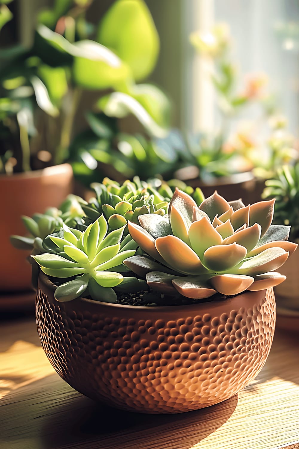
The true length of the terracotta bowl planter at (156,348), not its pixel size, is 157 mm.
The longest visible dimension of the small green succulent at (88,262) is 71 mm.
